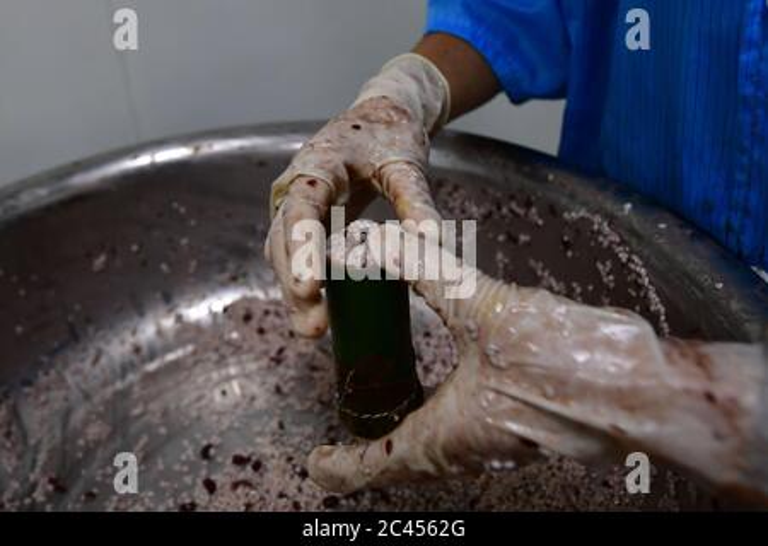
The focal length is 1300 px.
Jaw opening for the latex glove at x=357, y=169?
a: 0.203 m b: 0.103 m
b: 0.103 m
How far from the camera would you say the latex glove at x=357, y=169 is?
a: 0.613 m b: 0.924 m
b: 0.924 m
